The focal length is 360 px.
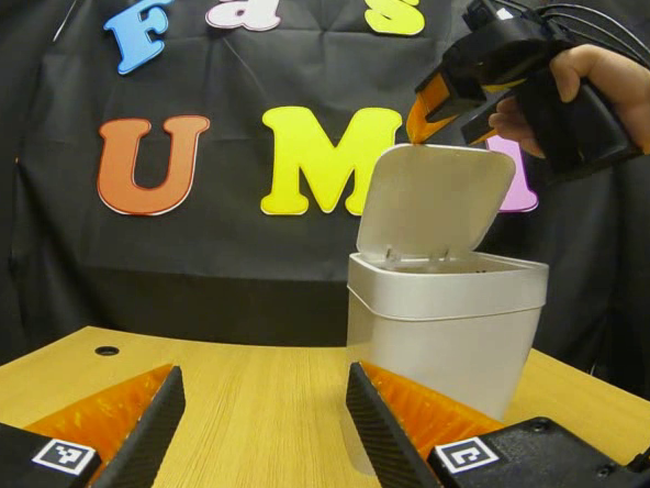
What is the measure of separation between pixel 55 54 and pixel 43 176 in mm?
461

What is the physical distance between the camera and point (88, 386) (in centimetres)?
42.9

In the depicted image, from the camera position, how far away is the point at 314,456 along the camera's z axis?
1.192 feet

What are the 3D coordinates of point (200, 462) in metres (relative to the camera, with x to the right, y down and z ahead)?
(-0.133, 0.297, 0.321)

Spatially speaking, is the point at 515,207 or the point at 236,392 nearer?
the point at 236,392

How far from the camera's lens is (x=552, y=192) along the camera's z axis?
0.82 metres

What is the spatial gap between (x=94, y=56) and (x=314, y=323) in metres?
1.09

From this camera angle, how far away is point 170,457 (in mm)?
316

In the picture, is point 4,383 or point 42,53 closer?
point 4,383

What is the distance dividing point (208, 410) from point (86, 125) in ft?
2.85

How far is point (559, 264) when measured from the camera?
31.74 inches

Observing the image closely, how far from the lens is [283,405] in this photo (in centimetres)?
49.2

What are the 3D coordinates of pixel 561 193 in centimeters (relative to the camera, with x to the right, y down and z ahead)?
(67.2, -14.3, 81.3)

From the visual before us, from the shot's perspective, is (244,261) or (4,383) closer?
(4,383)

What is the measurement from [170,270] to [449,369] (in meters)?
0.70

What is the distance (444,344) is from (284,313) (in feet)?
1.84

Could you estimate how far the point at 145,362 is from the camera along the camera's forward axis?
0.56 m

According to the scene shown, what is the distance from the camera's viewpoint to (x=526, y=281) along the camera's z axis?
292 millimetres

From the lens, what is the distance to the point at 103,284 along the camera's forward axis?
76.2 cm

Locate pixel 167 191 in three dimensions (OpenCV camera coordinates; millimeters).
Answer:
(-392, -147, 805)

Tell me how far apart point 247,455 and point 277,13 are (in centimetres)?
120.0
